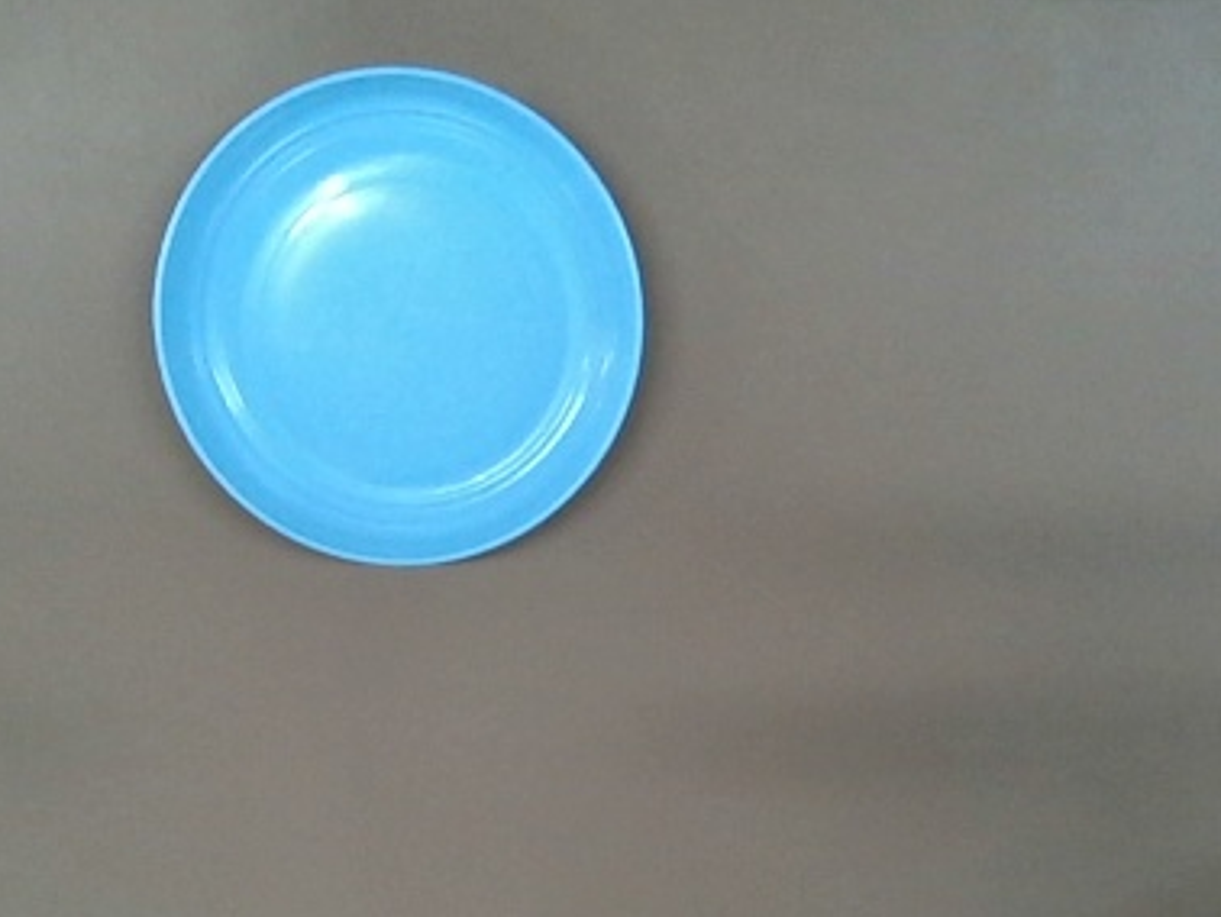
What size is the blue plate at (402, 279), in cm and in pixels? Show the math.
Real size: about 19.8 cm
Opposite edges: (397, 69), (397, 563)
Size in the image = 563 - 69 = 494 px
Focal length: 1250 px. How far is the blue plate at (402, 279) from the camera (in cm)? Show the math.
Depth = focal length * real size / size in the image = 1250 * 19.8 / 494 = 50.1 cm
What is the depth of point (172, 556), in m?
0.556
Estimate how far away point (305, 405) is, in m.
0.531
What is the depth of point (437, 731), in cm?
57.3
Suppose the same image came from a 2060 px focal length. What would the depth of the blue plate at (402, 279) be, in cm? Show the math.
Depth = focal length * real size / size in the image = 2060 * 19.8 / 494 = 82.6 cm
